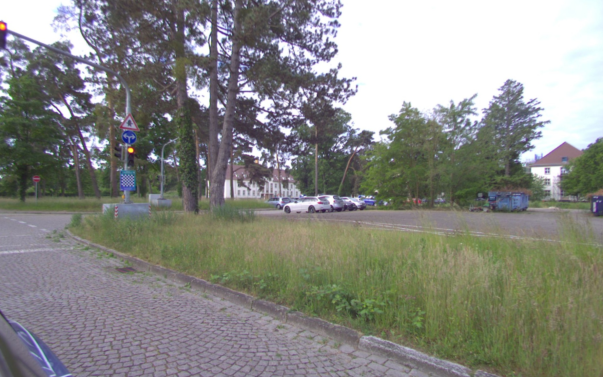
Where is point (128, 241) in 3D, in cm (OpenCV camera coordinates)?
(-484, 145, 912)

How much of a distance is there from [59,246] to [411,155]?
2907 cm

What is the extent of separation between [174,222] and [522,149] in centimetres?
8380

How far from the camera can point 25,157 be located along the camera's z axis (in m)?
33.0

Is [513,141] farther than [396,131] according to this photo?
Yes

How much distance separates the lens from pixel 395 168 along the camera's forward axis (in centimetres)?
3125

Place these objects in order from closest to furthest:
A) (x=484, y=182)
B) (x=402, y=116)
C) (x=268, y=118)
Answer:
(x=268, y=118)
(x=484, y=182)
(x=402, y=116)

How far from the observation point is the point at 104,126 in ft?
104

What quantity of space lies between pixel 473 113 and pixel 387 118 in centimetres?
760

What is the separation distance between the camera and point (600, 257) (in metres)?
4.69

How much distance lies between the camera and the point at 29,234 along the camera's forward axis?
1248 cm

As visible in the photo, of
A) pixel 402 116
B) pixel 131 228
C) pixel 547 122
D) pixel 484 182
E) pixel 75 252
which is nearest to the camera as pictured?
pixel 75 252

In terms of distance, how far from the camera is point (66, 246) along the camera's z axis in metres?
10.1

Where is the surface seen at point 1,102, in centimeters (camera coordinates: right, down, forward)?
(-2999, -831, 3218)

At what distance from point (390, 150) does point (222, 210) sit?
20.2m

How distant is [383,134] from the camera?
110 feet

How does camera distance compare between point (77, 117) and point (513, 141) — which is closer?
point (77, 117)

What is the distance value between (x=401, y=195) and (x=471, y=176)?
696 centimetres

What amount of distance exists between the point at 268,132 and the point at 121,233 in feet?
43.5

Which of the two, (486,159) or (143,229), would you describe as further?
(486,159)

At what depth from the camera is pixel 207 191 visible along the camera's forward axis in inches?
649

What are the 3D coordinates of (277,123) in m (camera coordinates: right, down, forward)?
(-1.66, -4.25, 22.01)

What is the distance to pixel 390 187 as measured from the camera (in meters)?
34.3
